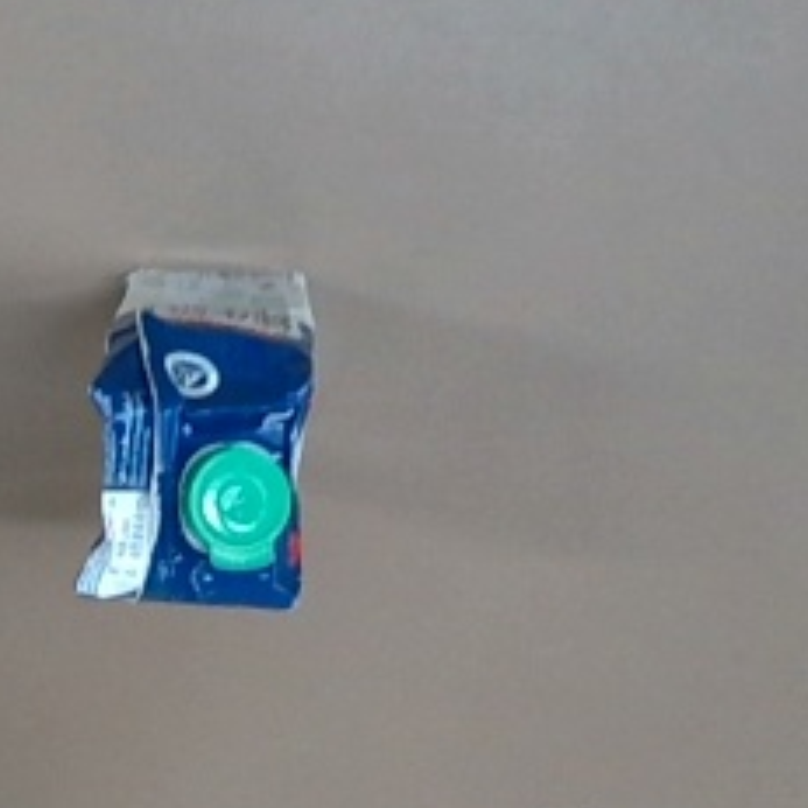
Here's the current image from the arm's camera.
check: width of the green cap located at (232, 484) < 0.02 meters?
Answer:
No.
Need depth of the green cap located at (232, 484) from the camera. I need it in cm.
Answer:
38.9 centimeters.
